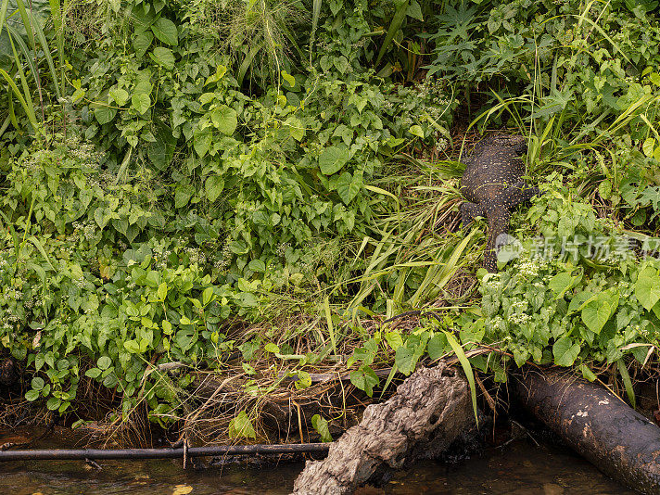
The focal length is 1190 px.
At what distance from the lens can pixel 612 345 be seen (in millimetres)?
5230

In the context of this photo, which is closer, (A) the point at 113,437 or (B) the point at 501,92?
(A) the point at 113,437

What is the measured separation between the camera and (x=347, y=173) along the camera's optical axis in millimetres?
7109

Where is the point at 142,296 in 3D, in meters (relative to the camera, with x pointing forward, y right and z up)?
(6.30, -0.99, -0.26)

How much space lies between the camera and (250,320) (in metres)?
6.71

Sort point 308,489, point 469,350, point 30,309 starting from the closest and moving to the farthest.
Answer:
point 308,489 → point 469,350 → point 30,309

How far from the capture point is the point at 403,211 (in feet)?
24.9

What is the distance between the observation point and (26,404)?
267 inches

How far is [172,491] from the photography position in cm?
523

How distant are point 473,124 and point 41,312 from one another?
306cm

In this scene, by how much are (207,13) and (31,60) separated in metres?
1.04

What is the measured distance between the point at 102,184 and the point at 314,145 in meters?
1.28

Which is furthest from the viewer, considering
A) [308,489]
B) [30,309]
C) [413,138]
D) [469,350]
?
[413,138]

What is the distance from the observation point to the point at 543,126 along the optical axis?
25.1ft

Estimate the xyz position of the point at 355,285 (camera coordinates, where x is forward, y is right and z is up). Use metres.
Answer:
(7.32, 0.16, -0.24)

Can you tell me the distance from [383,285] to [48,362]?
2.02 metres

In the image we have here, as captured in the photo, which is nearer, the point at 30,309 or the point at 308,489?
the point at 308,489

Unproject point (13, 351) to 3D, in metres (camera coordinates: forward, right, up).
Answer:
(6.48, -1.72, -0.57)

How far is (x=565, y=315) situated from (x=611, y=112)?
2.25 m

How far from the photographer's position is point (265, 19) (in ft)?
22.7

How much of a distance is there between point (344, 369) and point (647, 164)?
195 centimetres

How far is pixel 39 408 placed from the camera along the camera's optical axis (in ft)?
22.3

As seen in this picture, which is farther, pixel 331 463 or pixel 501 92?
pixel 501 92
